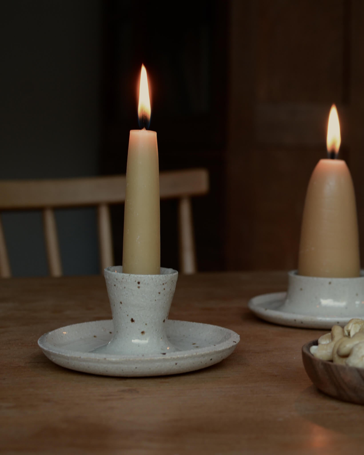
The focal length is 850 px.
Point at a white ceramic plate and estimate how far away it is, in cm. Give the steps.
Position in the image: (156, 364)
Opposite edges: (42, 349), (234, 348)
Size in pixels = √((234 - 42)² + (349 - 348)²) = 192 px
Real size ≈ 12.8 cm
Distance from the camera = focal length · real size / size in pixels = 850 · 12.8 / 192 = 56.7 cm
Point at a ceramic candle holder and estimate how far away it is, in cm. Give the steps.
Position in the image: (139, 311)
Opposite edges: (134, 355), (143, 275)
Size in pixels = √((143 - 134)² + (355 - 275)²) = 81 px
Real size ≈ 5.6 cm
Distance from the camera = focal length · real size / size in pixels = 850 · 5.6 / 81 = 58.8 cm
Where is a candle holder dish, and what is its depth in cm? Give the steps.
Position in the image: (139, 333)
Opposite edges: (38, 340), (237, 334)
Size in pixels = √((237 - 38)² + (340 - 334)²) = 199 px
Real size ≈ 13.8 cm
Distance from the camera = focal length · real size / size in pixels = 850 · 13.8 / 199 = 58.9 cm
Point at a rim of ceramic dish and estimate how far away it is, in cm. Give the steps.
Position in the image: (151, 356)
Opposite edges: (40, 348), (238, 342)
Size in pixels = √((238 - 40)² + (348 - 342)²) = 198 px
Real size ≈ 12.9 cm
Distance from the camera = focal length · real size / size in pixels = 850 · 12.9 / 198 = 55.4 cm
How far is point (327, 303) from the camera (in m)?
0.730
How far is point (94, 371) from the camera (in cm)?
55.5
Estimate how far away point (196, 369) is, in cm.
56.9
